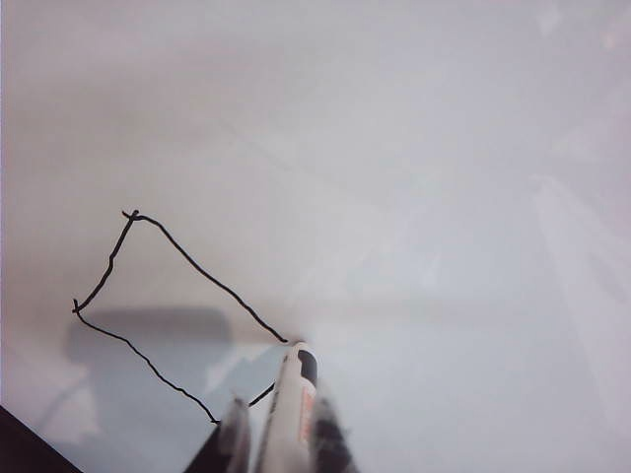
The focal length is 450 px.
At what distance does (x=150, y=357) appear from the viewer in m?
0.246

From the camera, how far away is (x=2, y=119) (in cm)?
21.7

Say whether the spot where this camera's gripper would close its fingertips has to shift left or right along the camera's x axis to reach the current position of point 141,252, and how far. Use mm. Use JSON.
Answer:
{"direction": "left", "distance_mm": 78}

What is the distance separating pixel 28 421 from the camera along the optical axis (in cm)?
32.1

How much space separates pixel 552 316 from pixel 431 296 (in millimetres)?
43

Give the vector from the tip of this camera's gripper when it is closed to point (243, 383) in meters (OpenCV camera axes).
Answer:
(-0.031, 0.039, 0.133)

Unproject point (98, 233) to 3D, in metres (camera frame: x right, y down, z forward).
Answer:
(-0.111, -0.001, 0.223)

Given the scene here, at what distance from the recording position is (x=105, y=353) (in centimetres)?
25.9

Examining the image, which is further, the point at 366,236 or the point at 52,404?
the point at 52,404

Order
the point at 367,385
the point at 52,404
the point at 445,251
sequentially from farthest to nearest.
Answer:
1. the point at 52,404
2. the point at 367,385
3. the point at 445,251

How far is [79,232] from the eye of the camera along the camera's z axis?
0.746 ft

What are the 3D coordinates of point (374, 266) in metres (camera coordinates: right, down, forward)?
(0.021, 0.013, 0.178)

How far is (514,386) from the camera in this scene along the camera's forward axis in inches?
6.97

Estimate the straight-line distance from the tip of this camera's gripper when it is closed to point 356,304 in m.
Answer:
0.095

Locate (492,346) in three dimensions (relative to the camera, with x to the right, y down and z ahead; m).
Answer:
(0.066, 0.043, 0.174)

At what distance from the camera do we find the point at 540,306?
16.2cm

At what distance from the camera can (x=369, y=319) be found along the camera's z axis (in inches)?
7.41

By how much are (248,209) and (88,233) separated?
0.308ft

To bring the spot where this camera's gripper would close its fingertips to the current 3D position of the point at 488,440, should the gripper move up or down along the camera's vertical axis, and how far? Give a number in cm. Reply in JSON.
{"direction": "down", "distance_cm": 5.0}

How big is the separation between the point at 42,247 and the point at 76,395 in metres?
0.106

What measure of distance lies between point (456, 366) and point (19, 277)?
243 mm

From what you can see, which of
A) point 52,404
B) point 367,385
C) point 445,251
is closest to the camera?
point 445,251

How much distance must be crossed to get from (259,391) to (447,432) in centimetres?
9.1

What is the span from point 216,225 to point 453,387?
12.2 centimetres

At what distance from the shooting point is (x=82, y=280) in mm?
241

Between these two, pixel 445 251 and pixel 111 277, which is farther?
pixel 111 277
